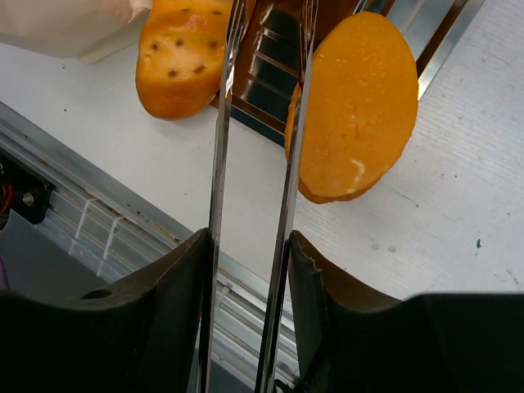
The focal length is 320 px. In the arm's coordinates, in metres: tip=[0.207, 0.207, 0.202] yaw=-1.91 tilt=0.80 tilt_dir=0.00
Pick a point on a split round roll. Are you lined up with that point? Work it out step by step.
Split round roll: pixel (363, 106)
Spot straight below the gripper: (316, 193)
Gap right in the picture: about 0.044 m
Gap up in the picture: about 0.075 m
Picture right, in the arm's axes = (cos(yaw), sin(yaw)) = (cos(-1.91), sin(-1.91)) = (-0.333, -0.943)
Picture up, in the arm's axes = (-sin(yaw), cos(yaw)) = (0.943, -0.333)
Move = gap right * picture right + gap up * picture up = 0.044 * (-0.333, -0.943) + 0.075 * (0.943, -0.333) = (0.056, -0.066) m
Target = tip + move = (0.207, 0.207) + (0.056, -0.066) = (0.263, 0.141) m
Length of the move = sqrt(0.056^2 + (-0.066)^2) = 0.087 m
Lined up (within 0.02 m)? 0.087 >= 0.02, so no
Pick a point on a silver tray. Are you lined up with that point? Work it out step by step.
Silver tray: pixel (431, 24)
Spot straight below the gripper: (316, 193)
Gap right in the picture: about 0.094 m
Gap up in the picture: about 0.148 m
Picture right, in the arm's axes = (cos(yaw), sin(yaw)) = (cos(-1.91), sin(-1.91)) = (-0.333, -0.943)
Picture up, in the arm's axes = (-sin(yaw), cos(yaw)) = (0.943, -0.333)
Move = gap right * picture right + gap up * picture up = 0.094 * (-0.333, -0.943) + 0.148 * (0.943, -0.333) = (0.108, -0.138) m
Target = tip + move = (0.207, 0.207) + (0.108, -0.138) = (0.315, 0.069) m
Length of the move = sqrt(0.108^2 + (-0.138)^2) = 0.175 m
Lined up (within 0.02 m)? 0.175 >= 0.02, so no
